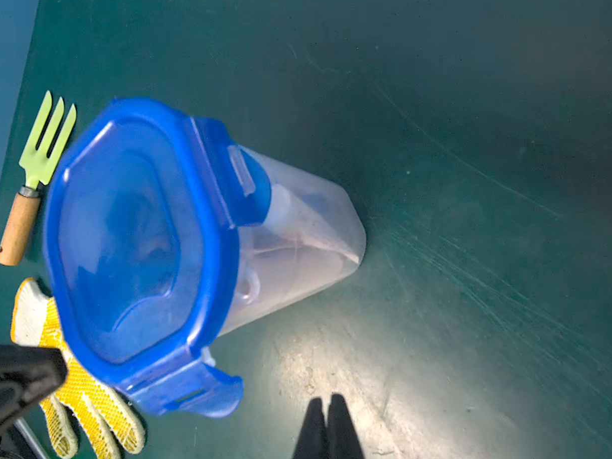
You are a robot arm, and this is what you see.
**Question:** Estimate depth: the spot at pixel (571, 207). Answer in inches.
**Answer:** About 6.7 inches.

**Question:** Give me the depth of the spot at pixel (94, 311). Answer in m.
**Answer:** About 0.121 meters.

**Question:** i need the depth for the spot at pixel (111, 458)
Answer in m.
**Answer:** About 0.335 meters.

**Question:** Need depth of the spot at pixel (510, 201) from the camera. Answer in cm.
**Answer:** About 18.3 centimeters.

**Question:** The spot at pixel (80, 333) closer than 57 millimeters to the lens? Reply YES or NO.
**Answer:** NO.

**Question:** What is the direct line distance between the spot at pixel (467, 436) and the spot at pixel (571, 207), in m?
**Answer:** About 0.131 meters.

